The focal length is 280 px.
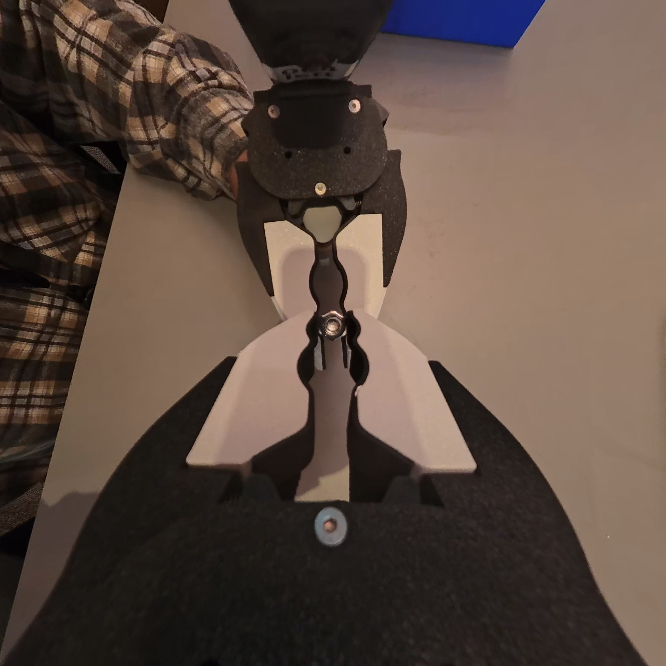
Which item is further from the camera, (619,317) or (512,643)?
(619,317)

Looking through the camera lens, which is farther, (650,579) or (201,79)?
(650,579)

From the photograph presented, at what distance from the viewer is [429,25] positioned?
29.4 centimetres

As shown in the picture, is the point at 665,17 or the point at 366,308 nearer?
the point at 366,308

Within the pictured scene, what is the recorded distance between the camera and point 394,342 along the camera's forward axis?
10.3 cm

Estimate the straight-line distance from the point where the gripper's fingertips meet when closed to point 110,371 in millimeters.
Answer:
246

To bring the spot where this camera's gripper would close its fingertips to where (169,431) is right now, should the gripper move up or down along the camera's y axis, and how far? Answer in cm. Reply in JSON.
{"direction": "down", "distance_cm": 3.4}

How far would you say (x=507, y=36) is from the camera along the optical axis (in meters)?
0.295

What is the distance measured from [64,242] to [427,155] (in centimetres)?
39.6

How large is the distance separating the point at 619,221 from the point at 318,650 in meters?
0.416

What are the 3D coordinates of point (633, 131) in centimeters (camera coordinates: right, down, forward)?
(32.0, -21.5, 29.8)

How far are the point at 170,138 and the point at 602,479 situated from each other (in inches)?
19.13

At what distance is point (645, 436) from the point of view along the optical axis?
0.259 meters

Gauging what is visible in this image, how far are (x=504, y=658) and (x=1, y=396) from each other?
15.38 inches

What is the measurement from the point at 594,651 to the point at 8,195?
1.395 feet

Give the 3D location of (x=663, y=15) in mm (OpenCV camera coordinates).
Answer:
(374, -359, 316)

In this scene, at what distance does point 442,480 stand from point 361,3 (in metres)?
0.113

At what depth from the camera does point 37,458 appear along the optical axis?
31.9 centimetres

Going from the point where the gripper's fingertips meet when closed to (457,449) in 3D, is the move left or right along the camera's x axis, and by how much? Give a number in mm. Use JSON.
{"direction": "right", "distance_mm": 30}

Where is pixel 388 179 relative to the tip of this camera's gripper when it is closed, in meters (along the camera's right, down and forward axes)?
(0.030, -0.073, 0.006)

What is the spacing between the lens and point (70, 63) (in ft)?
0.743

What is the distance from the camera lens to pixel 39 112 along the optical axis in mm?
275

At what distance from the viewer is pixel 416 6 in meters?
0.278

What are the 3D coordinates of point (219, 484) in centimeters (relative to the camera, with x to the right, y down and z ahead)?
(-2.4, 3.2, 5.8)

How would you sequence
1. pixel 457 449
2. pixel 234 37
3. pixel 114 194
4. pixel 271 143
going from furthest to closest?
pixel 114 194 → pixel 234 37 → pixel 271 143 → pixel 457 449

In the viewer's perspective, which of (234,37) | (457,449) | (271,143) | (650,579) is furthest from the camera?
(234,37)

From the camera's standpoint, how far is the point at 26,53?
0.765 feet
